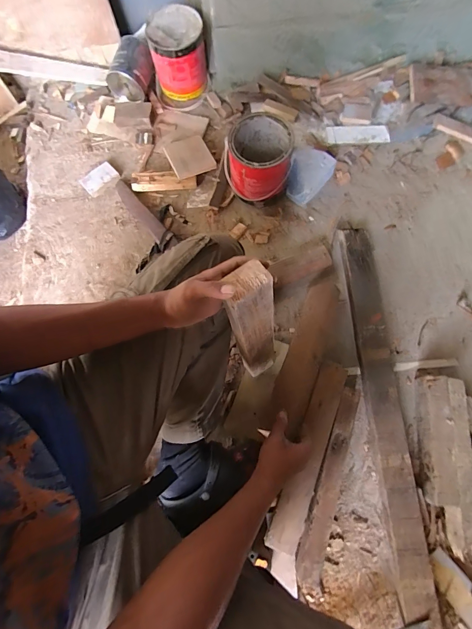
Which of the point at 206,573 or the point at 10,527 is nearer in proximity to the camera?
the point at 10,527

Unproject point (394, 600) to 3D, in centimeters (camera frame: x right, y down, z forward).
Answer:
(31.2, 56.3, 62.7)

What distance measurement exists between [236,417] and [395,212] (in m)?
0.693

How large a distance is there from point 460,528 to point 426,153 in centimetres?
92.9

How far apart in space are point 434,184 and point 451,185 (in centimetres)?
4.9

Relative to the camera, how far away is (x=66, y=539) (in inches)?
11.51

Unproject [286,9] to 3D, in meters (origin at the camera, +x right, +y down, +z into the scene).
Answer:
(0.141, -0.854, 0.899)

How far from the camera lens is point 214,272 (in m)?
0.435

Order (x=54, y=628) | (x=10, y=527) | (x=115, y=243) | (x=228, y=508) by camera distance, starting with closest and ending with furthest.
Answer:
(x=10, y=527), (x=54, y=628), (x=228, y=508), (x=115, y=243)

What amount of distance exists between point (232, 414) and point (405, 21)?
119.1cm

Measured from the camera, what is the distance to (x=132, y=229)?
864 millimetres

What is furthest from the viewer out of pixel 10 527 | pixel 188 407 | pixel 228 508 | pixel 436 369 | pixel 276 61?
pixel 276 61

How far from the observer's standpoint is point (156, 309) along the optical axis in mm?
415

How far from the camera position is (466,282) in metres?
0.828

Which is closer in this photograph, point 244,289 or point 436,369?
point 244,289

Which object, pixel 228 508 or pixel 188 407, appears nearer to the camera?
pixel 228 508

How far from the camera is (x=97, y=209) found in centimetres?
88.2

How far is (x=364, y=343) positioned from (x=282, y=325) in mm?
193

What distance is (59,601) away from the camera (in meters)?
0.287

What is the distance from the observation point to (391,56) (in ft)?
3.191

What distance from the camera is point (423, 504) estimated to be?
65.9 cm

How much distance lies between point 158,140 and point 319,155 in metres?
0.471

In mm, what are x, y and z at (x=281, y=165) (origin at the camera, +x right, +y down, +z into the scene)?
(104, -341, 735)
